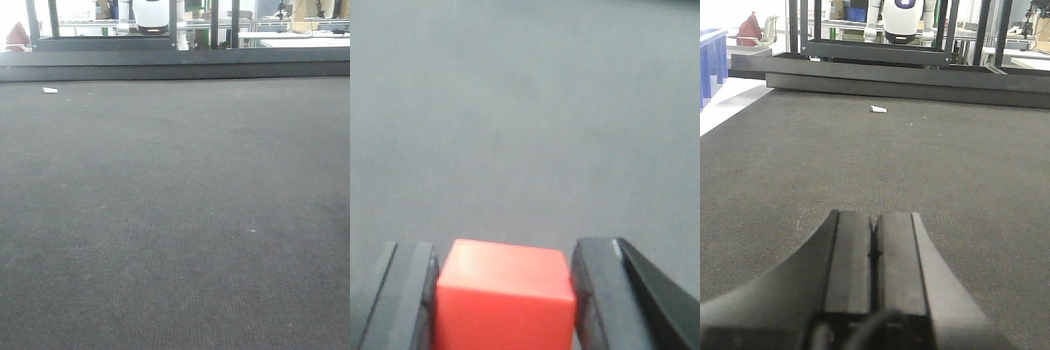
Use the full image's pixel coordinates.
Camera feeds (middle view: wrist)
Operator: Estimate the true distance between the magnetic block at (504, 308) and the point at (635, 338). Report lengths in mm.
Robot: I get 30 millimetres.
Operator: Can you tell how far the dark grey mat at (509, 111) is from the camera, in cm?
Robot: About 56.2 centimetres from the camera.
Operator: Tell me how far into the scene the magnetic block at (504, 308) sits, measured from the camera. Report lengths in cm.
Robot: The magnetic block at (504, 308) sits about 10.1 centimetres away.
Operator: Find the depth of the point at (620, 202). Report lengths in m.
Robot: Around 0.451 metres.
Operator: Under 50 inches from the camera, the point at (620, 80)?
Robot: Yes
